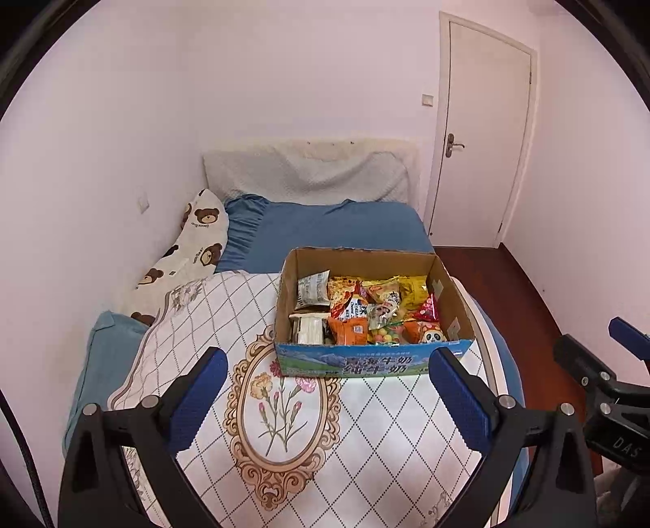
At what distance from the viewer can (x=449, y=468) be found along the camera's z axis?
0.934 feet

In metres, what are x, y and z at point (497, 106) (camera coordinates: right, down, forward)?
(1.311, -1.291, 1.219)

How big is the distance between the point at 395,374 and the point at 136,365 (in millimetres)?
603

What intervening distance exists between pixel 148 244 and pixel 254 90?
1.177 metres

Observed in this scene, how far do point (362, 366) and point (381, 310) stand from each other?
0.417 feet

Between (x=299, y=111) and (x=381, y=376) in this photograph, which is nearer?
(x=381, y=376)

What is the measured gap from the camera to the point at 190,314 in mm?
547

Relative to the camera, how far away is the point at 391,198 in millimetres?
1717

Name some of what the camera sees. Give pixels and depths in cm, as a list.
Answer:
- blue bedsheet [341,228]: 147.3 cm
- red triangular packet [427,310]: 49.4 cm
- panda-print pack [429,335]: 42.1 cm

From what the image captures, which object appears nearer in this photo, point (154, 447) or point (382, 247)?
point (154, 447)

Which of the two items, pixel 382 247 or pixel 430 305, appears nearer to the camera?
pixel 430 305

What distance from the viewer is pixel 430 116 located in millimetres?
1376

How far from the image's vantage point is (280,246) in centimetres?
136.0

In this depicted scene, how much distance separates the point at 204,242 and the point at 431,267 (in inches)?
47.00

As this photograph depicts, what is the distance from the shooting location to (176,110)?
1.113m

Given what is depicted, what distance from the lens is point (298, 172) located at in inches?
63.67

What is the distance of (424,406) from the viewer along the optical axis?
373mm

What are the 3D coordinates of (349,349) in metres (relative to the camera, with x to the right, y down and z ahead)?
(0.035, 0.108, 0.353)
